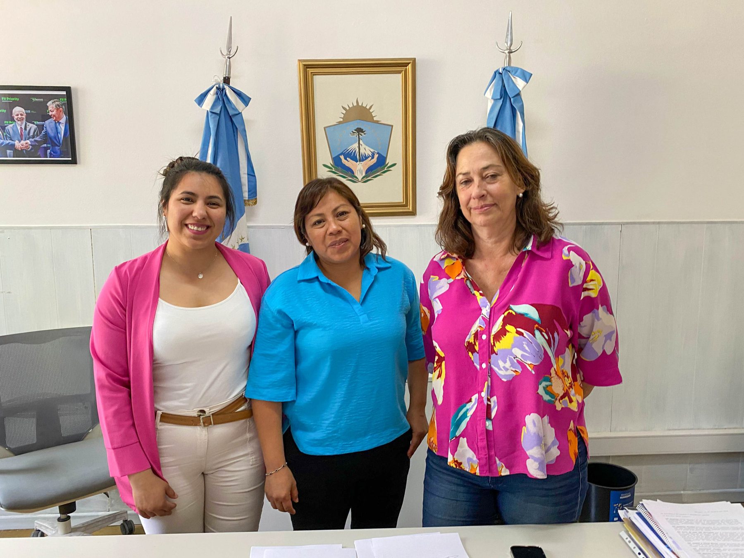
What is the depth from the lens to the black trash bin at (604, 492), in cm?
218.9
